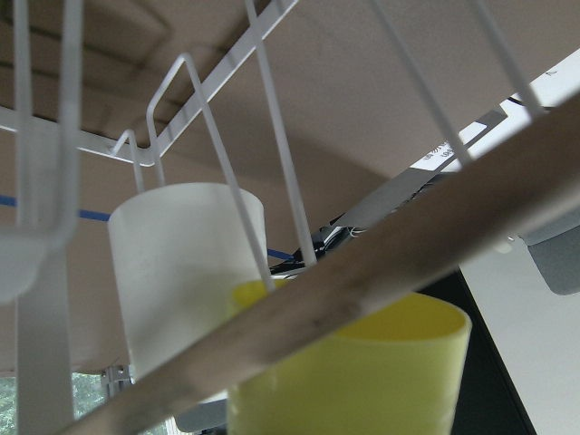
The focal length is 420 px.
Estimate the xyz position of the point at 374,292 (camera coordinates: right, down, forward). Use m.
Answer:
(0.014, 0.013, 0.070)

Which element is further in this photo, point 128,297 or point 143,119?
point 143,119

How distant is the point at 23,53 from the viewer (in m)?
0.189

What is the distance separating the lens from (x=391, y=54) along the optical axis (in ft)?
0.884

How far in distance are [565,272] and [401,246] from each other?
2051 mm

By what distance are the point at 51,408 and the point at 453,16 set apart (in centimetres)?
29.1

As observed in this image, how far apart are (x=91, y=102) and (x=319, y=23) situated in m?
0.133

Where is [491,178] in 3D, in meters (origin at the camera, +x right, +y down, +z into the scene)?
(0.028, -0.005, 0.058)

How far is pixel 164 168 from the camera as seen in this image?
29.4 cm

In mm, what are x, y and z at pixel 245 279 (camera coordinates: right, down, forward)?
(-19, 26, 173)

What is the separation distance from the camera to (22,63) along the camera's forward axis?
193mm

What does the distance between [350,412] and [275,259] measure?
0.378 m

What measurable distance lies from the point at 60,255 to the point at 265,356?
0.150 meters

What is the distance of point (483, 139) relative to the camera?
61.8 cm

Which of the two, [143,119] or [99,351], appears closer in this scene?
[143,119]

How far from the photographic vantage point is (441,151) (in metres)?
0.472

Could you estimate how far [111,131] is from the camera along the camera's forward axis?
253 millimetres

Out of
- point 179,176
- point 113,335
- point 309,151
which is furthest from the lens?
point 113,335

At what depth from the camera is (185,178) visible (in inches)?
12.33

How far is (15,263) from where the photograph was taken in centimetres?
7.6

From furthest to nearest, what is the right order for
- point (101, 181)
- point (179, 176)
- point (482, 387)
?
point (482, 387) → point (179, 176) → point (101, 181)

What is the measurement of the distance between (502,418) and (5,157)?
43.2 cm

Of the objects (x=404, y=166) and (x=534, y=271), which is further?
(x=534, y=271)
